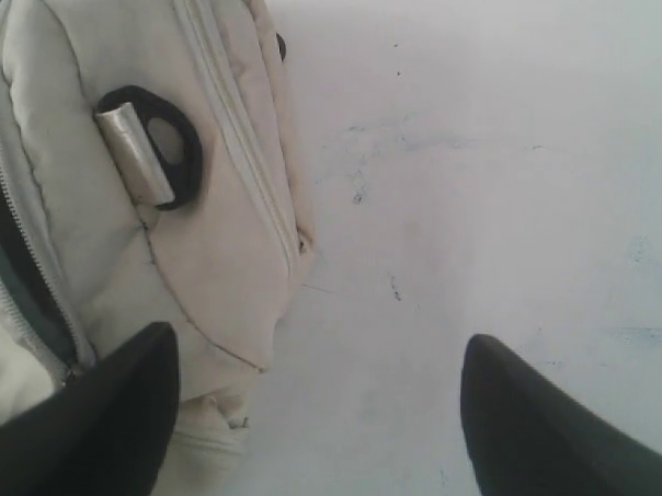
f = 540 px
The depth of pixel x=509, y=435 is 9.7 cm.
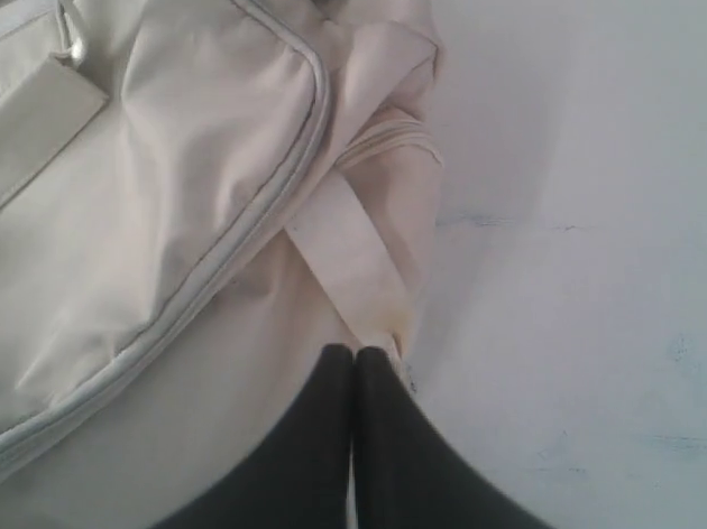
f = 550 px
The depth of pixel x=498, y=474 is 33.3 cm.
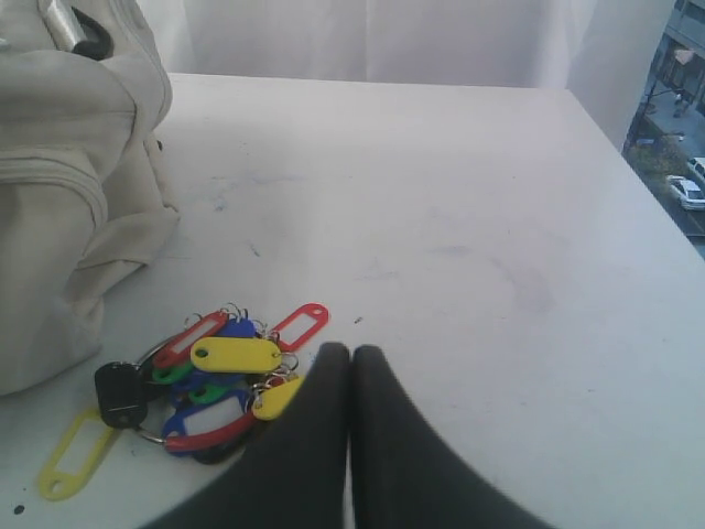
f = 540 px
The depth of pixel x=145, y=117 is 30.9 cm.
